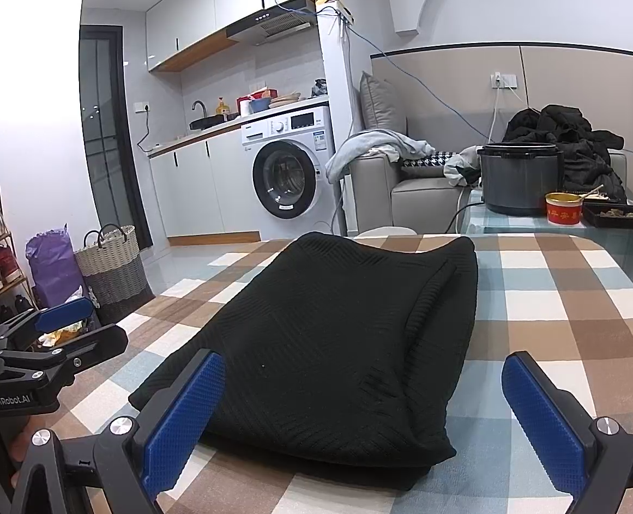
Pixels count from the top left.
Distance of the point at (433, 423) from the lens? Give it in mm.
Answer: 194mm
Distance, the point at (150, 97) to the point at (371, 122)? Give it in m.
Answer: 2.436m
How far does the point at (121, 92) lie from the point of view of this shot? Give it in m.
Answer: 2.669m
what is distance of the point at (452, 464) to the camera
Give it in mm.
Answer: 173mm
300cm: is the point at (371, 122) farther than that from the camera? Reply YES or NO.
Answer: NO
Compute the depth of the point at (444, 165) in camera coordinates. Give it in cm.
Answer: 175.0cm
